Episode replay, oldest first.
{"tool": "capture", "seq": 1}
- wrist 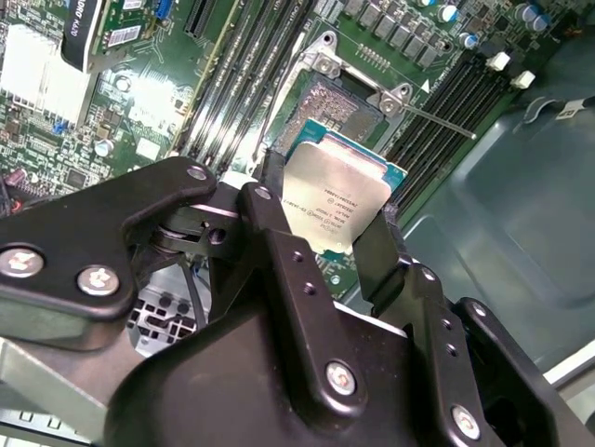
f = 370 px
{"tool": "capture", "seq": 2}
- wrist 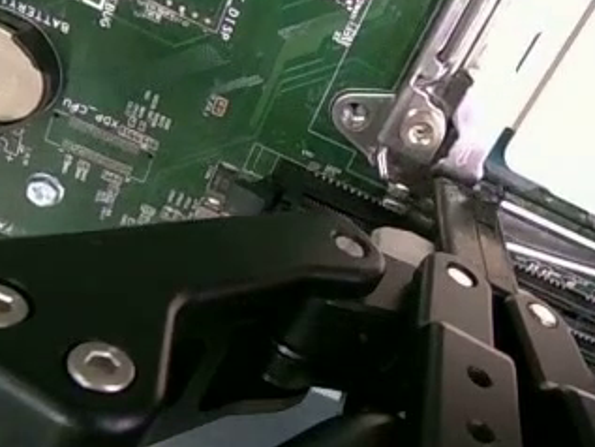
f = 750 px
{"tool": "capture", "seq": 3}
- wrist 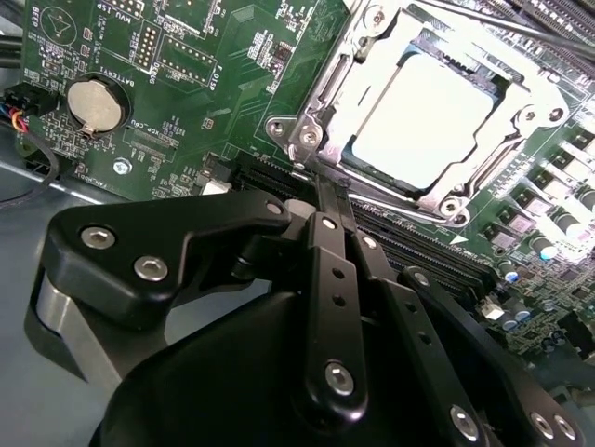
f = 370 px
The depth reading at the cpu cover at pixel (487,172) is 15.2 centimeters.
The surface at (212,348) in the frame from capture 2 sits 9.6 centimeters from the camera.
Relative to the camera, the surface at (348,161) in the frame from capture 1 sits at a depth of 13.9 centimeters.
